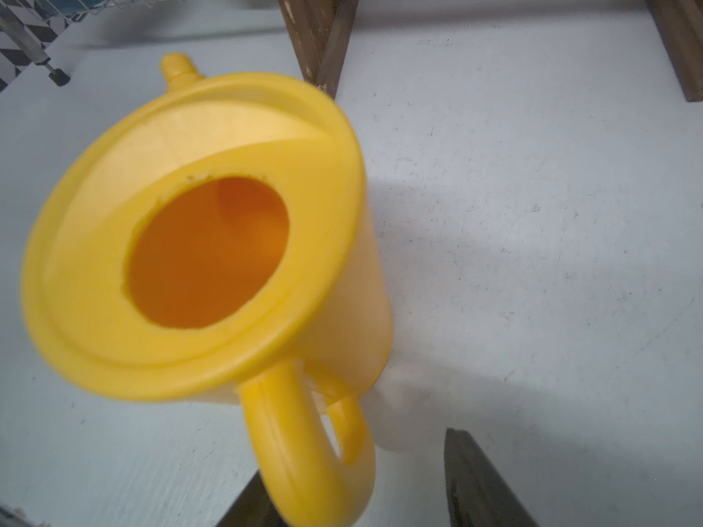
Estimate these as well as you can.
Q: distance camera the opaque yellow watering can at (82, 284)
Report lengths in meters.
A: 0.070 m
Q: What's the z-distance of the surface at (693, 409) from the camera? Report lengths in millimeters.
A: 130 mm
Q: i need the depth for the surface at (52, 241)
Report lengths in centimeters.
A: 7.4 cm
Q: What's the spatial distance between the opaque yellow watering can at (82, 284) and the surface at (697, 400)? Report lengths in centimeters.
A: 23.5 cm
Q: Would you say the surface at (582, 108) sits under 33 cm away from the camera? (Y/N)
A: Y
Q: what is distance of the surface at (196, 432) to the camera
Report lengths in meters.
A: 0.162 m
